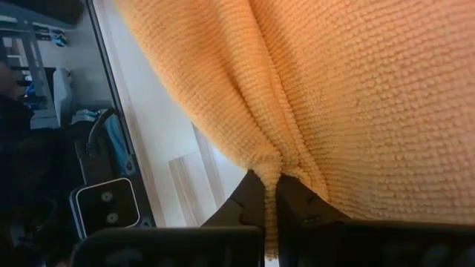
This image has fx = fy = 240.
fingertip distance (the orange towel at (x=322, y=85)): 47 mm
